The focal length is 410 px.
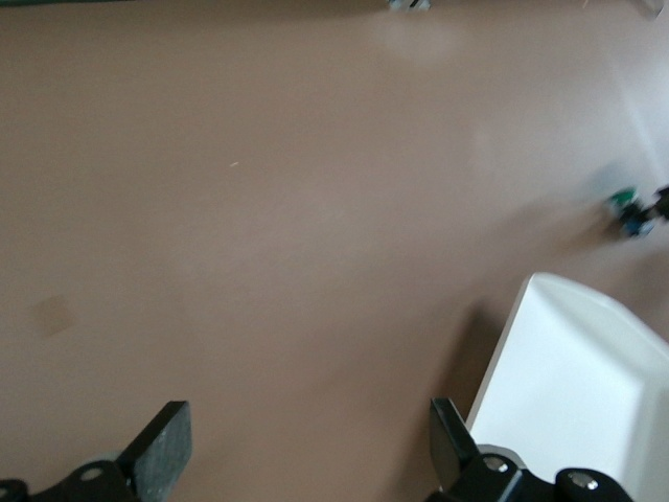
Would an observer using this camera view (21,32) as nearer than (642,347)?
Yes

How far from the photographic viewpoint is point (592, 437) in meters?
0.493

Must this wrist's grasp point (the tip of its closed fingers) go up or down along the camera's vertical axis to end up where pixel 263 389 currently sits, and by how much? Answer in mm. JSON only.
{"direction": "down", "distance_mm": 72}

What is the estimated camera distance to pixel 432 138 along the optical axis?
55.0cm

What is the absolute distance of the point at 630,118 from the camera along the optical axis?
29.58 inches

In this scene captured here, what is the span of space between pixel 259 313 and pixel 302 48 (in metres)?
0.325

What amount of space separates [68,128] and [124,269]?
5.65 inches

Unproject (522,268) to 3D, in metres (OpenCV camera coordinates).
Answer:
(0.262, 0.018, 0.573)

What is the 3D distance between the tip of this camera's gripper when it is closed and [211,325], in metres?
0.258

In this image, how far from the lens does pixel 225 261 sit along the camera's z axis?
0.412m

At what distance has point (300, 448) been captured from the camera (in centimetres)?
40.8

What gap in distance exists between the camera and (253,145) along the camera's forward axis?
0.447m

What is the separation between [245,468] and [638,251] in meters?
0.704

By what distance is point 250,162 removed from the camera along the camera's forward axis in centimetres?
44.3

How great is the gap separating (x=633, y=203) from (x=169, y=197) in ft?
2.324

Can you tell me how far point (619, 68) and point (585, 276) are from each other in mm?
444

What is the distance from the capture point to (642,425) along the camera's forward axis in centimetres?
51.7

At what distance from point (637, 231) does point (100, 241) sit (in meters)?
0.770

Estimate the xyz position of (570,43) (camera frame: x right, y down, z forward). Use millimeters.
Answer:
(417, -380, 720)

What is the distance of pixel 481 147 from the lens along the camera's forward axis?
0.584m

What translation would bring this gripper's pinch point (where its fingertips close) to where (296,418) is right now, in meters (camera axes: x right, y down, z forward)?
(-0.032, 0.104, 0.247)

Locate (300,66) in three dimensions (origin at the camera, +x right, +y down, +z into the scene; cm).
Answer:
(-4.5, -23.0, 49.0)

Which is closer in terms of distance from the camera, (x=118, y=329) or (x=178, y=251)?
(x=118, y=329)

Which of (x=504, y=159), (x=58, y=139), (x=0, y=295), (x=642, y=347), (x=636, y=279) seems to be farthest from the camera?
(x=636, y=279)

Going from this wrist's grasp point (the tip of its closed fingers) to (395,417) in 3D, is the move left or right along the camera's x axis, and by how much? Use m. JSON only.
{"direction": "right", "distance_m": 0.075}

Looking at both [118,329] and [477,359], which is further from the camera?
[477,359]

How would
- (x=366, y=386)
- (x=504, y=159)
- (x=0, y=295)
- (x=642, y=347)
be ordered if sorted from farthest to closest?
1. (x=504, y=159)
2. (x=642, y=347)
3. (x=366, y=386)
4. (x=0, y=295)
